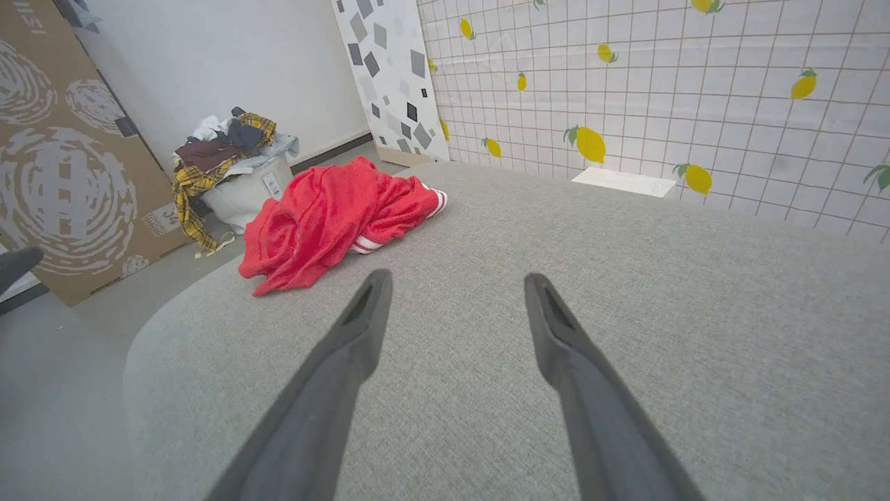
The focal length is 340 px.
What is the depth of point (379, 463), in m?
0.189
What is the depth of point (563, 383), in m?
0.077
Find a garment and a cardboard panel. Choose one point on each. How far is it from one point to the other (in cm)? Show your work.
Garment: pixel (326, 220), depth ≈ 33.9 cm
Cardboard panel: pixel (63, 180), depth ≈ 120.6 cm
Difference across the image ≈ 132.5 cm
Depth difference = 120.6 - 33.9 = 86.7 cm
Straight-line distance = √(difference across the image² + depth difference²) = √(132.5² + 86.7²) = 158.3 cm
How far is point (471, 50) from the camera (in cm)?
101.9
